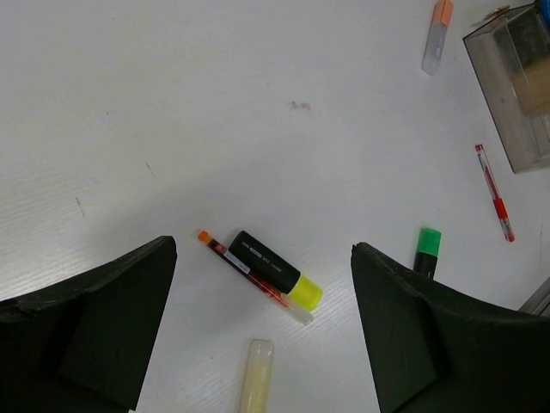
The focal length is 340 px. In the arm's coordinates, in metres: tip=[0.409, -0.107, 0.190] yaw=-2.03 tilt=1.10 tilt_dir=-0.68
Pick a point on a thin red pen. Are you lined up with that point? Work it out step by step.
Thin red pen: at (225, 252)
Spot straight below the gripper: (192, 257)
Gap right in the image ≈ 0.029 m
Gap up in the image ≈ 0.004 m
Image right, in the arm's axes = (cos(yaw), sin(yaw)) = (cos(-2.03), sin(-2.03)) = (-0.443, -0.896)
Image up, in the arm's axes = (-sin(yaw), cos(yaw)) = (0.896, -0.443)
Move = gap right · image right + gap up · image up = 0.029 · (-0.443, -0.896) + 0.004 · (0.896, -0.443) = (-0.009, -0.028) m
New position = tip + move = (0.409, -0.107) + (-0.009, -0.028) = (0.400, -0.135) m
Distance to move = √((-0.009)² + (-0.028)²) = 0.029 m
Lined up (within 0.02 m)? 0.029 ≥ 0.02, so no
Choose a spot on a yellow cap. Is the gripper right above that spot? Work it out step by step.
Yellow cap: at (306, 292)
Spot straight below the gripper: (192, 257)
Gap right in the image ≈ 0.111 m
Gap up in the image ≈ -0.033 m
Image right, in the arm's axes = (cos(yaw), sin(yaw)) = (cos(-2.03), sin(-2.03)) = (-0.443, -0.896)
Image up, in the arm's axes = (-sin(yaw), cos(yaw)) = (0.896, -0.443)
Move = gap right · image right + gap up · image up = 0.111 · (-0.443, -0.896) + (-0.033) · (0.896, -0.443) = (-0.079, -0.085) m
New position = tip + move = (0.409, -0.107) + (-0.079, -0.085) = (0.330, -0.192) m
Distance to move = √((-0.079)² + (-0.085)²) = 0.116 m
Lined up (within 0.02 m)? 0.116 ≥ 0.02, so no
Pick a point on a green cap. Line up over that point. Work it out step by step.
Green cap: at (427, 246)
Spot straight below the gripper: (192, 257)
Gap right in the image ≈ 0.280 m
Gap up in the image ≈ 0.019 m
Image right, in the arm's axes = (cos(yaw), sin(yaw)) = (cos(-2.03), sin(-2.03)) = (-0.443, -0.896)
Image up, in the arm's axes = (-sin(yaw), cos(yaw)) = (0.896, -0.443)
Move = gap right · image right + gap up · image up = 0.280 · (-0.443, -0.896) + 0.019 · (0.896, -0.443) = (-0.107, -0.259) m
New position = tip + move = (0.409, -0.107) + (-0.107, -0.259) = (0.302, -0.366) m
Distance to move = √((-0.107)² + (-0.259)²) = 0.280 m
Lined up before the move (within 0.02 m)? 0.280 ≥ 0.02, so no
